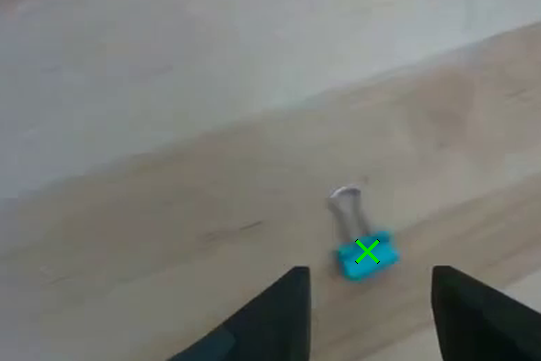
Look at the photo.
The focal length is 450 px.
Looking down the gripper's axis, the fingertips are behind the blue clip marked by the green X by 1.7cm.
